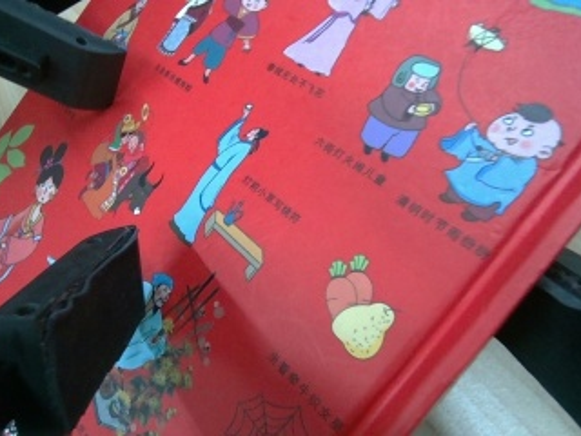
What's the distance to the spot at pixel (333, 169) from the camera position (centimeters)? Roughly 7.7 centimeters.
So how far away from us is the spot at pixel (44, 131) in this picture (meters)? Maybe 0.133 meters.
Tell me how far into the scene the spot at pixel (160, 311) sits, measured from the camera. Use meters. About 0.087 meters.
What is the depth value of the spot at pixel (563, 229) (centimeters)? The camera is 6.0 centimeters from the spot at pixel (563, 229).
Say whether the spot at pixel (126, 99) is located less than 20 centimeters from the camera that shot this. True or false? True
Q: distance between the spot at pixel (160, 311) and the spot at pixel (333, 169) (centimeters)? Around 4.9 centimeters, point to point.
